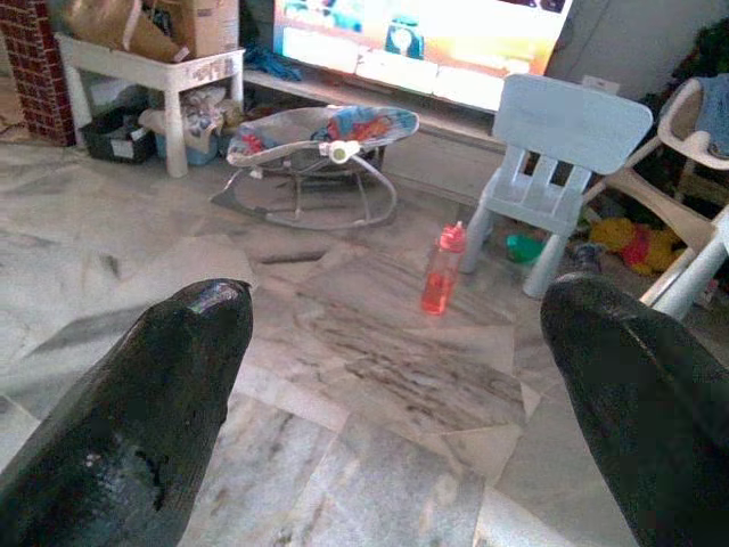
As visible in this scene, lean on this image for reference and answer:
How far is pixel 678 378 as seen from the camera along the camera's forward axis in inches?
2.51

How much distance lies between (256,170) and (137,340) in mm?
1496

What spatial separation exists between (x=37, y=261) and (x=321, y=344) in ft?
2.642

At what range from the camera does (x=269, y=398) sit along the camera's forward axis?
0.998 metres

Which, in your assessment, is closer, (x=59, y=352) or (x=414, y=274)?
(x=59, y=352)

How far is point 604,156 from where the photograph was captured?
1181 millimetres

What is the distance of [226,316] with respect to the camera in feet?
0.285

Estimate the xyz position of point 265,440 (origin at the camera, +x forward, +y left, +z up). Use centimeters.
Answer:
(91.9, 19.8, -34.6)

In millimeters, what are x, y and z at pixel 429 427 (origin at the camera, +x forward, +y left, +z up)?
(1000, -140, -349)

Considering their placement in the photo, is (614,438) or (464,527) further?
(464,527)

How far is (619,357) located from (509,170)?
4.315ft

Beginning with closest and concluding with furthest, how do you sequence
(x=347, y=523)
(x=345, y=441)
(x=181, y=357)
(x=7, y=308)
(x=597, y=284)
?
(x=181, y=357), (x=597, y=284), (x=347, y=523), (x=345, y=441), (x=7, y=308)

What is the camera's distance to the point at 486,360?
1.196 m

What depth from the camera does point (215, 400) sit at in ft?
0.272

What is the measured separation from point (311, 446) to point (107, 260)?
800mm

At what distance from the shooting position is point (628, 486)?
7.4 cm

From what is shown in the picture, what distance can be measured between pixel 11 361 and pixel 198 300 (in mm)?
1160

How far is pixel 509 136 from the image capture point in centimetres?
125.2

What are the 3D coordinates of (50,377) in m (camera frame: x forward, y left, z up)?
(0.955, 0.653, -0.230)

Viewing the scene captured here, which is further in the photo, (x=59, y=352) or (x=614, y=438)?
(x=59, y=352)

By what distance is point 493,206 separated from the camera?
137.3 centimetres

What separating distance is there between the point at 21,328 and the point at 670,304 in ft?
5.209

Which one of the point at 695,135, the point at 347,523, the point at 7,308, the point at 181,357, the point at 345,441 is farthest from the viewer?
the point at 695,135
